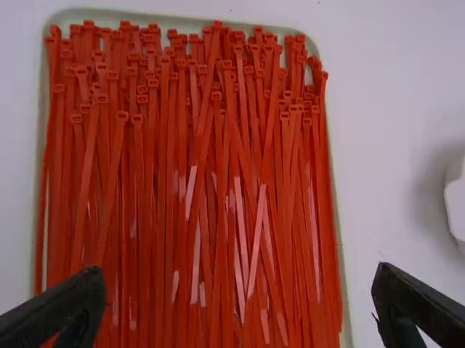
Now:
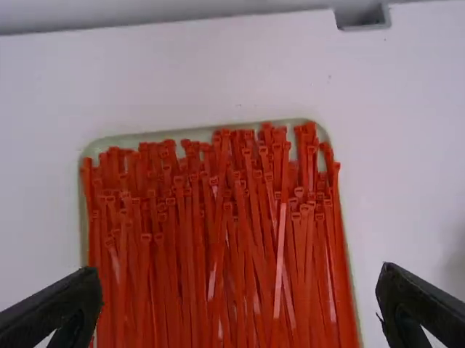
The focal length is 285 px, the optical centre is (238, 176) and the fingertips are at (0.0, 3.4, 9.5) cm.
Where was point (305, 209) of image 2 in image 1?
[294, 110]
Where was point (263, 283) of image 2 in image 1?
[247, 182]
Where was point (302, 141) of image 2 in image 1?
[292, 49]
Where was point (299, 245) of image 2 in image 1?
[286, 145]
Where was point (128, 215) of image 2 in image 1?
[102, 90]
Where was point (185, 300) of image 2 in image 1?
[160, 194]
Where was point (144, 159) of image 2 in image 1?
[125, 41]
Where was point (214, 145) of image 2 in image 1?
[204, 37]
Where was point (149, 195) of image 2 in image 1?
[129, 74]
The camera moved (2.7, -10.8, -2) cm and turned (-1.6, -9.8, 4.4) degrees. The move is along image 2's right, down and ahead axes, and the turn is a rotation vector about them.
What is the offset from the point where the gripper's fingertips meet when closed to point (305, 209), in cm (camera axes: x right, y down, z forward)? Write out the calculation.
Match in image 1: (294, 110)
Lens distortion: small
Without the rotation = (294, 110) rotated by (1.6, 9.8, -4.4) degrees = (342, 92)
Parallax in y = 92 - 209 = -117 px
Pixels from centre = 92 - 176 = -84 px
Depth = (focal length * move down - pixels from centre * move ahead) / parallax = (285 * (-10.8) - (-84) * (-2)) / (-117) = (-3078 - 168) / (-117) = -3246 / (-117) = 27.7 cm
Right of the camera = (x - centre x) * depth / focal length = (305 - 238) * 27.7 / 285 = 6.5 cm
Down from the camera = (y - centre y) * depth / focal length = (209 - 176) * 27.7 / 285 = 3.2 cm
From the fingertips = (right, down, depth) - fingertips = (6.5, 3.2, 27.7) - (0.0, 3.4, 9.5) = (6.5, -0.2, 18.2) cm
Would the fingertips close on that exact spot? no
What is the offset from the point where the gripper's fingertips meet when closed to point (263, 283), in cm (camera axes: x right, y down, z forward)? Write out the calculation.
Match in image 1: (247, 182)
Lens distortion: small
Without the rotation = (247, 182) rotated by (1.6, 9.8, -4.4) degrees = (297, 171)
Parallax in y = 171 - 283 = -112 px
Pixels from centre = 171 - 176 = -5 px
Depth = (focal length * move down - pixels from centre * move ahead) / parallax = (285 * (-10.8) - (-5) * (-2)) / (-112) = (-3078 - 10) / (-112) = -3088 / (-112) = 27.6 cm
Right of the camera = (x - centre x) * depth / focal length = (263 - 238) * 27.6 / 285 = 2.4 cm
Down from the camera = (y - centre y) * depth / focal length = (283 - 176) * 27.6 / 285 = 10.4 cm
From the fingertips = (right, down, depth) - fingertips = (2.4, 10.4, 27.6) - (0.0, 3.4, 9.5) = (2.4, 7.0, 18.1) cm
Would the fingertips close on that exact spot? no
